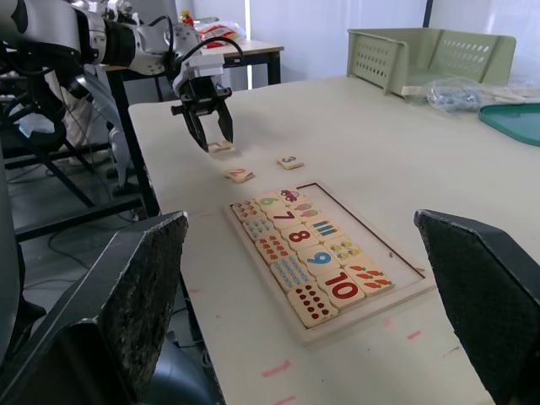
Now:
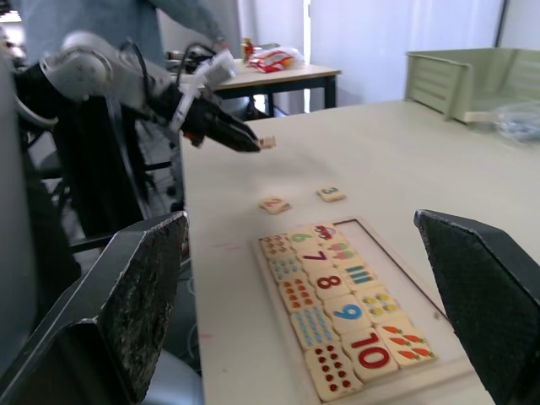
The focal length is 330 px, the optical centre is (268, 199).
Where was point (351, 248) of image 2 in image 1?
[315, 207]
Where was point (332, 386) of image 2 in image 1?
[313, 315]
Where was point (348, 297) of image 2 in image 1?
[317, 246]
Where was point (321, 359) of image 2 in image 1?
[301, 297]
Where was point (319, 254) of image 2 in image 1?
[287, 214]
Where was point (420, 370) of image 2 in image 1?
[382, 295]
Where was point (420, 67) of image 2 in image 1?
[361, 44]
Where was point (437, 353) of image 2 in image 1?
[394, 281]
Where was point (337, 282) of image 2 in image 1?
[307, 235]
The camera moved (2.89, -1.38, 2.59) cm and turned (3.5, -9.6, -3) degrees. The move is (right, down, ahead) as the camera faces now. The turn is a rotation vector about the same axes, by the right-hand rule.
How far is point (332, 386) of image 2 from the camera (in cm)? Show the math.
Match in image 1: (313, 315)
Lens distortion: small
Without the rotation = (313, 315) rotated by (-3.5, 9.6, 3) degrees = (366, 347)
Shift in y = 347 − 386 = -39 px
Pixels from centre = 347 − 199 = 148 px
Depth = (focal length × move down − pixels from centre × move ahead) / shift = (330 × (-1.38) − 148 × 2.59) / (-39) = (-455.4 − 383.32) / (-39) = -838.72 / (-39) = 21.5 cm
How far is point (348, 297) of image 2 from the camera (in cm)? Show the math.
Match in image 1: (317, 246)
Lens distortion: small
Without the rotation = (317, 246) rotated by (-3.5, 9.6, 3) degrees = (373, 273)
Shift in x = 373 − 348 = 25 px
Pixels from centre = 373 − 268 = 105 px
Depth = (focal length × move right − pixels from centre × move ahead) / shift = (330 × 2.89 − 105 × 2.59) / 25 = (953.7 − 271.95) / 25 = 681.75 / 25 = 27.3 cm
